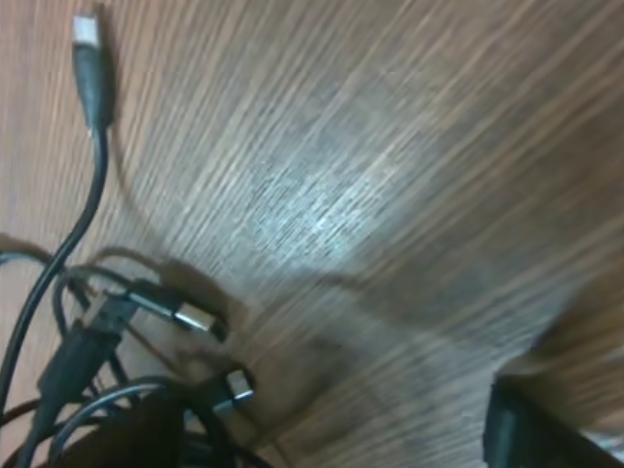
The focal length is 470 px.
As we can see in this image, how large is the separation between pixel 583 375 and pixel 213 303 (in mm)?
97

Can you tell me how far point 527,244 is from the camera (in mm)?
77

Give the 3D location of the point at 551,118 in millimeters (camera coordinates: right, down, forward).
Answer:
(36, -17, 68)

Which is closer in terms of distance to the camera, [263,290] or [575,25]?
[575,25]

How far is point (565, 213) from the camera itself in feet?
0.235

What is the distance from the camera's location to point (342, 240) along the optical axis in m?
0.101

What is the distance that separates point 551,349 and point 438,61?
0.179ft

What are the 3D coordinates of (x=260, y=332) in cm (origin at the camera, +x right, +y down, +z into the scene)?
(-1.4, 2.7, 13.1)

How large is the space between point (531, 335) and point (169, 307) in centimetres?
9.9

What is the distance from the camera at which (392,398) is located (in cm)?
11.0

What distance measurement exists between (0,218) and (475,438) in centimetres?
21.1

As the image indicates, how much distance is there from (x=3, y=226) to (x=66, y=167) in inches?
3.05

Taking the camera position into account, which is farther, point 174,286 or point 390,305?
point 174,286

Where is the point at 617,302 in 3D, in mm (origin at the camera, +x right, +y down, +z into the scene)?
(49, 11, 72)

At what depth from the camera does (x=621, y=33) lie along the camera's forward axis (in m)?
0.059

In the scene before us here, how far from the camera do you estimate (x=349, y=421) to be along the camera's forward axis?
122 mm

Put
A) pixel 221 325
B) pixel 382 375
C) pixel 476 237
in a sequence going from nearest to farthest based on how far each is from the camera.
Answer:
pixel 476 237, pixel 382 375, pixel 221 325

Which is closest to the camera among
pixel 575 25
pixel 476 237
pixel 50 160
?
pixel 575 25

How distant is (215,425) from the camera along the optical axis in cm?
14.4

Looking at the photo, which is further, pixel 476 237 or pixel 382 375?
pixel 382 375

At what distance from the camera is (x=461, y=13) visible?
7.0 cm

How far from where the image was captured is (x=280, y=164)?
10.4 centimetres

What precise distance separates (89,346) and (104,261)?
36mm
